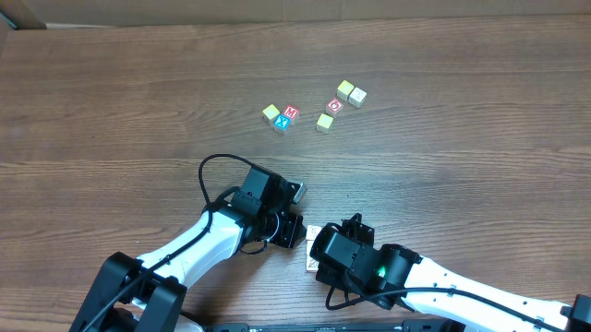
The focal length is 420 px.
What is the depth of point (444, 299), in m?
0.507
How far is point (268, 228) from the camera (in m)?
0.750
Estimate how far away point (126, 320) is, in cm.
46.2
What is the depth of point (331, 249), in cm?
60.6
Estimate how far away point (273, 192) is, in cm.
73.1
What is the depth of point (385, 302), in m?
0.563
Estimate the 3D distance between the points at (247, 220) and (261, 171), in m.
0.099
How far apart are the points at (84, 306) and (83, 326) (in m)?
0.023
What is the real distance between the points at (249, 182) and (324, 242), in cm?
16.9
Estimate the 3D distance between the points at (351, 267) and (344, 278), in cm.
8.8
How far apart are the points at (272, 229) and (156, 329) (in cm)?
35.0
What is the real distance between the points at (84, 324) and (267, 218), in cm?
36.0
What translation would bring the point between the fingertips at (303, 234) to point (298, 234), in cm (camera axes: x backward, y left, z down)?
0.9, 1.0, -0.1
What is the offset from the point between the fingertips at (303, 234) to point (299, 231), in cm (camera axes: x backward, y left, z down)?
1.4, 0.8, -0.8
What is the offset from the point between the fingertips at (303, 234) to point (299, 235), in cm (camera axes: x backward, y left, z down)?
1.7, 0.8, -0.1
